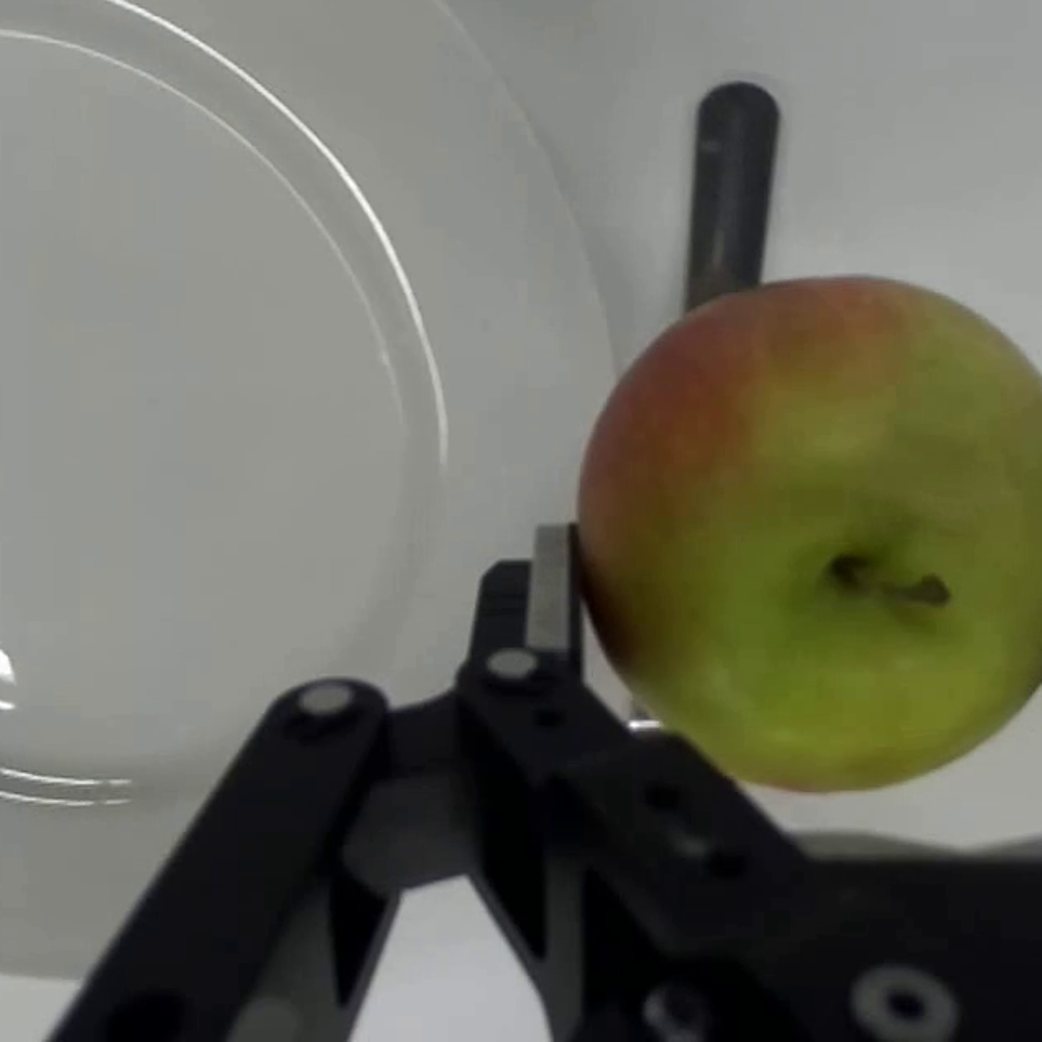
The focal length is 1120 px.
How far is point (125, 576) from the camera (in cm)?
25.5
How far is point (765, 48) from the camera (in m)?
0.222
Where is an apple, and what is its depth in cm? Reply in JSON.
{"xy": [837, 516], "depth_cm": 13.4}
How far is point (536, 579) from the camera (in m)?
0.147
